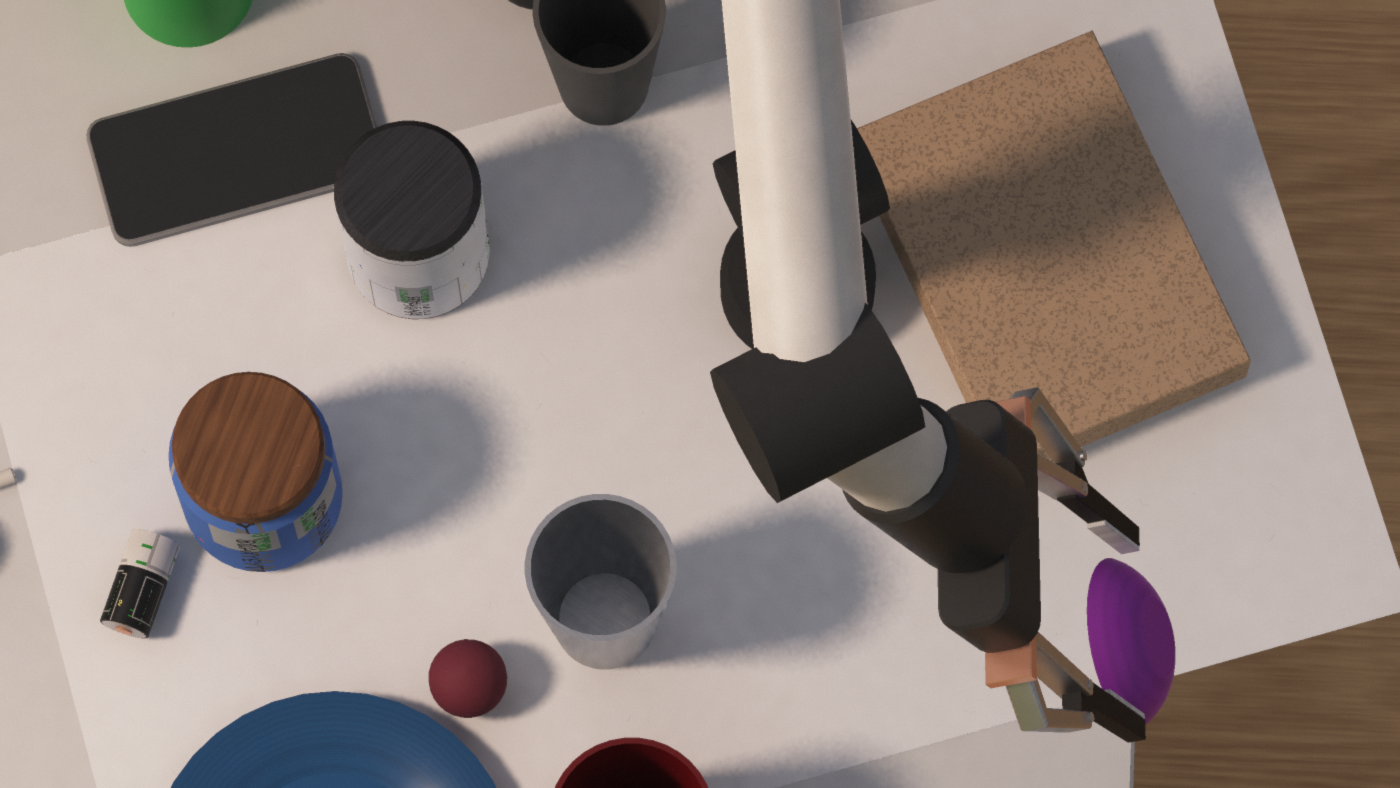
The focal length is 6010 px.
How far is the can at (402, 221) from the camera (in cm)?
298.4
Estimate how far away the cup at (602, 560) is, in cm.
302.3
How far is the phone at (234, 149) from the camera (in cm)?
311.2
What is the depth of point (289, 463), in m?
2.968
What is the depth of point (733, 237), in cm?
307.3
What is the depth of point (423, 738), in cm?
302.3
